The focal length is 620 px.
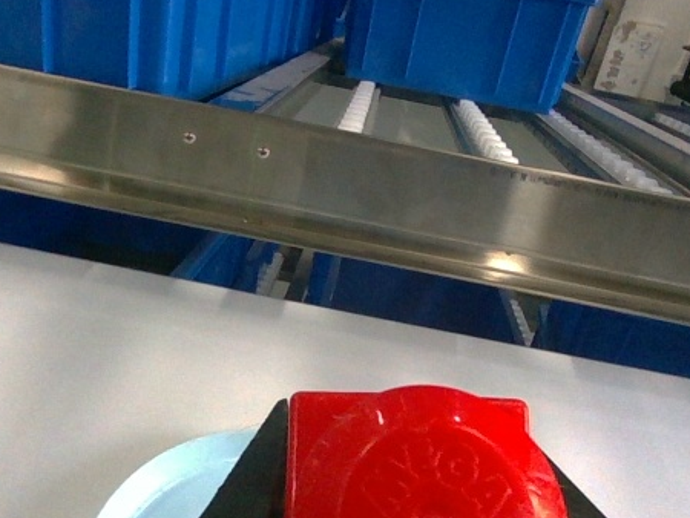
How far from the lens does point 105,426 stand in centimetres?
41.1

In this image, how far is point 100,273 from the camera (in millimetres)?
552

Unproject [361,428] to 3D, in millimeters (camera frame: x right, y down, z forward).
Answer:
(2, 20, 72)

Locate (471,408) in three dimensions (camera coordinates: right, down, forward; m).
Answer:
(0.015, 0.018, 0.073)

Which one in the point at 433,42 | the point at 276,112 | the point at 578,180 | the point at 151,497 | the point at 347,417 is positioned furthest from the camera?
the point at 433,42

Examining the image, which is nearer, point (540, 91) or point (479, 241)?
point (479, 241)

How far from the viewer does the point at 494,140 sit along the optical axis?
0.672m

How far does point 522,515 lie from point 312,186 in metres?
0.418

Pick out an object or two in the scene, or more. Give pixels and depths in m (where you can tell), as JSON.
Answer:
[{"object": "red cube", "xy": [420, 517], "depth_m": 0.063}, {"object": "roller conveyor", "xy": [496, 132]}]

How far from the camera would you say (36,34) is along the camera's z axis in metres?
0.444

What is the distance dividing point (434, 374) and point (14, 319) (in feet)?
1.138

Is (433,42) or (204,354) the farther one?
(433,42)

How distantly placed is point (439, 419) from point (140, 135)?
44.0 cm

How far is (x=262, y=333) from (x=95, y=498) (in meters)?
0.196

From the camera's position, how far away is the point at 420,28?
0.888 metres

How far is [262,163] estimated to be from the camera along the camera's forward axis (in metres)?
0.466

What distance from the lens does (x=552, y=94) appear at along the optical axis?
3.015ft

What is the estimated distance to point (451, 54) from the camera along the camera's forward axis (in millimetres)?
903
